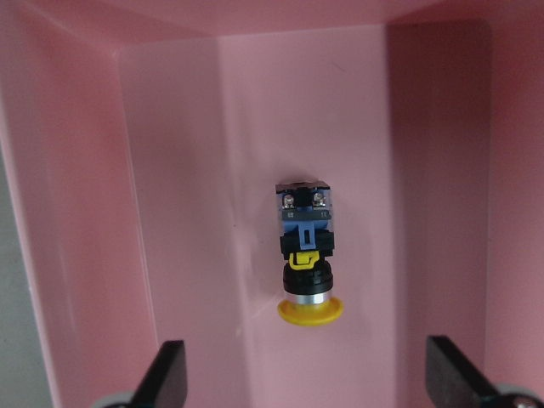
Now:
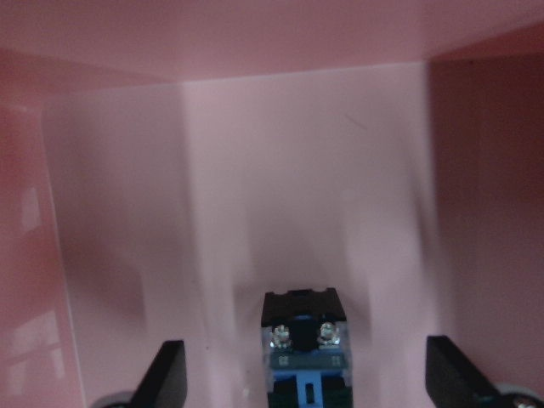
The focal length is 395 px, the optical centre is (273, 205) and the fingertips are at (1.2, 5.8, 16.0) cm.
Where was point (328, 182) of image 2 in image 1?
[319, 108]
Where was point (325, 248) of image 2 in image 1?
[316, 153]
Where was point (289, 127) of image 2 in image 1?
[292, 70]
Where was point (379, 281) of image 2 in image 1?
[351, 176]
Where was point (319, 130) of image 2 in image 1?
[313, 72]
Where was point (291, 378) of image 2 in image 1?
[295, 227]
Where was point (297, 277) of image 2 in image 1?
[297, 173]
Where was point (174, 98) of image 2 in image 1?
[212, 48]
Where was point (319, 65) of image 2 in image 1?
[313, 26]
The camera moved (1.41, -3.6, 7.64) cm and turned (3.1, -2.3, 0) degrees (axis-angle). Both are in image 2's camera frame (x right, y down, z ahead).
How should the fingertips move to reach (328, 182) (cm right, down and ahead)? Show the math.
Match in image 1: (319, 108)
Lens distortion: small
Corrected for the turn = (319, 108) rotated by (-3.1, 2.3, 0) degrees = (335, 130)
Disparity in y = 130 - 182 = -52 px
Pixels from centre = 130 - 205 = -75 px
Depth = (focal length * move down - pixels from centre * move ahead) / disparity = (395 * (-3.6) - (-75) * 7.64) / (-52) = (-1422 - (-573)) / (-52) = -849 / (-52) = 16.3 cm
Right of the camera = (x - centre x) * depth / focal length = (328 - 273) * 16.3 / 395 = 2.3 cm
Down from the camera = (y - centre y) * depth / focal length = (182 - 205) * 16.3 / 395 = -0.9 cm
From the fingertips = (right, down, depth) - fingertips = (2.3, -0.9, 16.3) - (1.2, 5.8, 16.0) = (1.1, -6.7, 0.3) cm
Between the fingers? no
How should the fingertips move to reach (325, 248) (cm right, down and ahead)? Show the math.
Match in image 1: (316, 153)
Lens distortion: small
Corrected for the turn = (316, 153) rotated by (-3.1, 2.3, 0) degrees = (332, 174)
Disparity in y = 174 - 248 = -74 px
Pixels from centre = 174 - 205 = -31 px
Depth = (focal length * move down - pixels from centre * move ahead) / disparity = (395 * (-3.6) - (-31) * 7.64) / (-74) = (-1422 - (-236.84)) / (-74) = -1185.16 / (-74) = 16.0 cm
Right of the camera = (x - centre x) * depth / focal length = (325 - 273) * 16.0 / 395 = 2.1 cm
Down from the camera = (y - centre y) * depth / focal length = (248 - 205) * 16.0 / 395 = 1.7 cm
From the fingertips = (right, down, depth) - fingertips = (2.1, 1.7, 16.0) - (1.2, 5.8, 16.0) = (0.9, -4.1, 0.0) cm
Between the fingers? no
